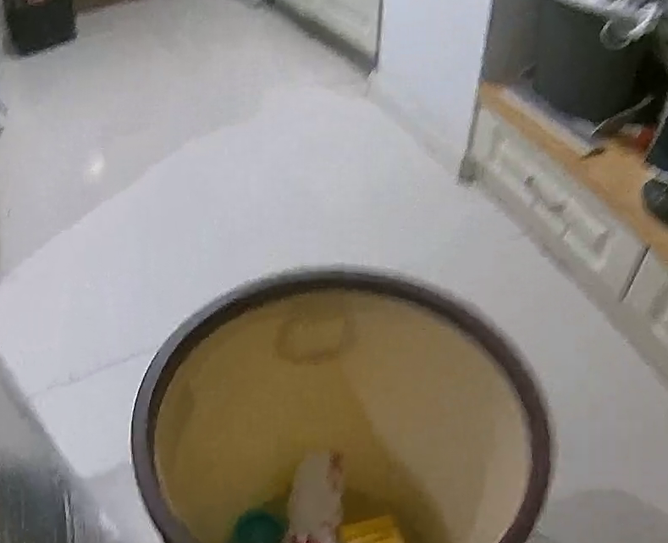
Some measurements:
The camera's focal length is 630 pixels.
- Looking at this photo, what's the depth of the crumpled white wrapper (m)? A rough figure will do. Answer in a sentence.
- The camera is separated from the crumpled white wrapper by 0.5 metres.
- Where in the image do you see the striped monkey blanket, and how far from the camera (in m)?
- I can't see the striped monkey blanket here.
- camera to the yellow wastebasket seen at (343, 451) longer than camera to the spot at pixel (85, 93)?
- no
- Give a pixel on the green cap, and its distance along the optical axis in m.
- (257, 527), 0.6 metres
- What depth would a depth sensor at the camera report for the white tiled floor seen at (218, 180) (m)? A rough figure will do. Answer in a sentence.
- The photo places the white tiled floor seen at (218, 180) at a depth of 1.4 metres.
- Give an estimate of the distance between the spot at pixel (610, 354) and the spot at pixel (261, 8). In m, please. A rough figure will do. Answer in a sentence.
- The distance separating the spot at pixel (610, 354) and the spot at pixel (261, 8) is roughly 1.9 metres.
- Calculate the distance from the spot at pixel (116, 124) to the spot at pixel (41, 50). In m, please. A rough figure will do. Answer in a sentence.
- A string stretched from the spot at pixel (116, 124) to the spot at pixel (41, 50) would measure 0.9 metres.
